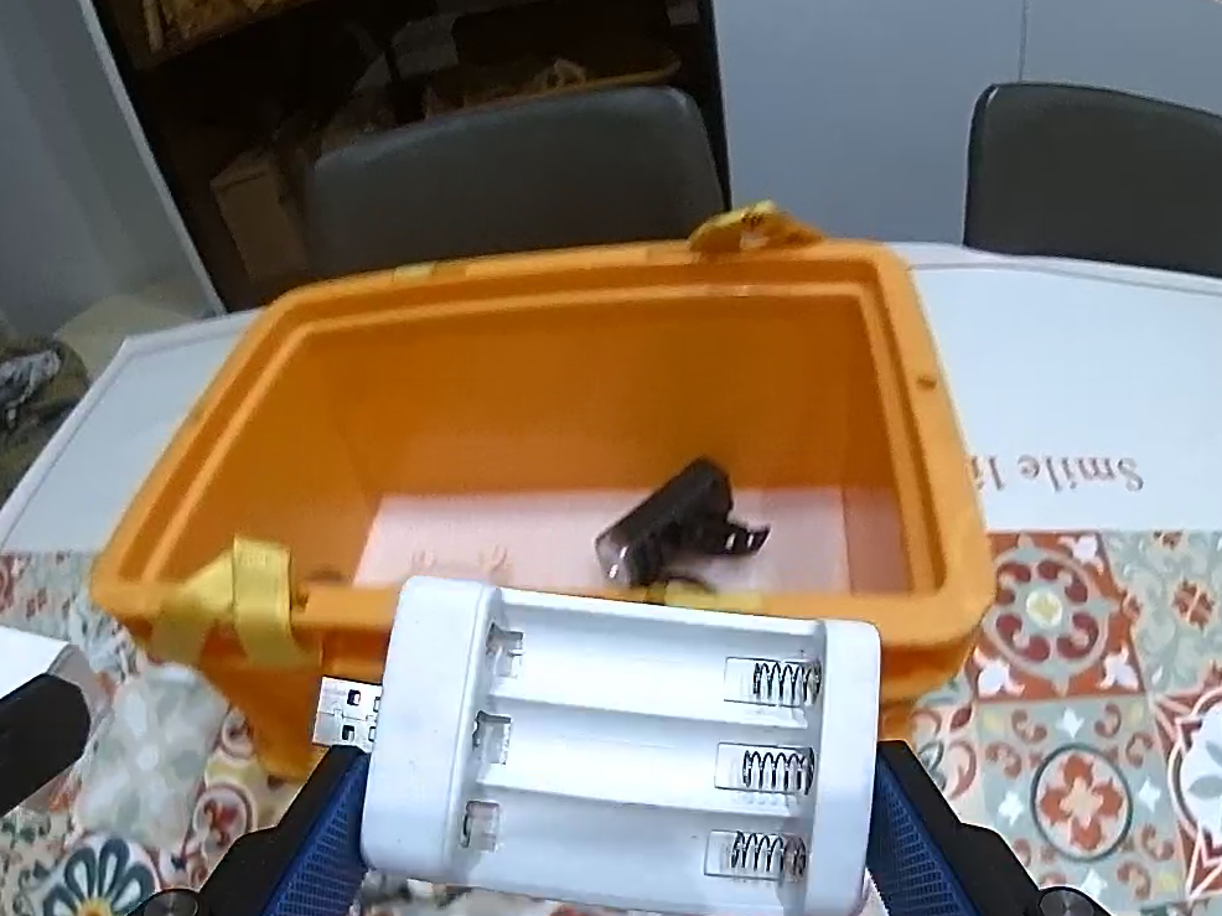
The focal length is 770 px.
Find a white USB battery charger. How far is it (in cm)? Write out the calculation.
Location: (642, 756)
Edge pixels: (580, 901), (611, 601)
Size in pixels = sqrt((611 - 580)**2 + (901 - 601)**2) = 302 px
Real size ~ 4.5 cm
Depth = focal length * real size / size in pixels = 770 * 4.5 / 302 = 11.5 cm
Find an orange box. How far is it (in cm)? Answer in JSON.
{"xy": [532, 376], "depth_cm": 35.1}
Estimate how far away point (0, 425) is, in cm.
105.3
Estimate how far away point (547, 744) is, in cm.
10.9
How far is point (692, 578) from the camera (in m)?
0.360
